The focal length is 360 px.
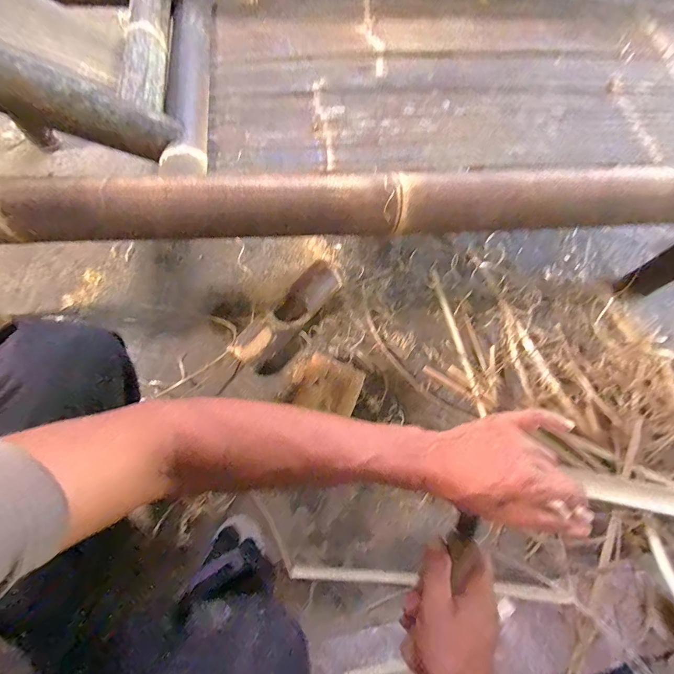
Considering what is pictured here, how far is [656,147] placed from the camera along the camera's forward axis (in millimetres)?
537

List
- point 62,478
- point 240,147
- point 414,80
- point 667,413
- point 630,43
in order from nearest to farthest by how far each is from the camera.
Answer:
point 62,478 < point 240,147 < point 414,80 < point 630,43 < point 667,413

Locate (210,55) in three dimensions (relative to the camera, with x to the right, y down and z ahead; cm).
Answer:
(-19.5, -43.4, 54.8)

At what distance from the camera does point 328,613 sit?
580 millimetres

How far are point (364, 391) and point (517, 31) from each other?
69.4 centimetres

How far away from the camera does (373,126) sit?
0.513 metres

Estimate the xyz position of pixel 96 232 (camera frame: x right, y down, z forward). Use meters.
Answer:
(-0.298, -0.129, 0.441)

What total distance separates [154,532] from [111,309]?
0.457 meters

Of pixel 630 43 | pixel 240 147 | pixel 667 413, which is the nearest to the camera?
pixel 240 147

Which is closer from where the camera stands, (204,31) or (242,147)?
(242,147)

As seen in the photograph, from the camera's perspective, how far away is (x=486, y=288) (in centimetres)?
83.5

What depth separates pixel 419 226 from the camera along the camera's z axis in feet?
1.596

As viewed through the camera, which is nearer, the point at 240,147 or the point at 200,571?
the point at 240,147

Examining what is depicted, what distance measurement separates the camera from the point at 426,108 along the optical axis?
52.8 cm

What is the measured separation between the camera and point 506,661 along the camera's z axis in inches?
22.02

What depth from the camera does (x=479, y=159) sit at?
1.664 feet

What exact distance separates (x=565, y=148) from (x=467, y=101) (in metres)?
0.163

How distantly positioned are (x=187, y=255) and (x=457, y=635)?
81.7cm

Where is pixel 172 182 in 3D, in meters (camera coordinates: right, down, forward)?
(-0.197, -0.186, 0.426)

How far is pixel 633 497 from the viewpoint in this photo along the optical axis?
618mm

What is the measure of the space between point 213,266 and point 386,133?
49.1 cm

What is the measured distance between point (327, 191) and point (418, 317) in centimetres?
43.0

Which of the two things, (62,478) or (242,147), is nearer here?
(62,478)
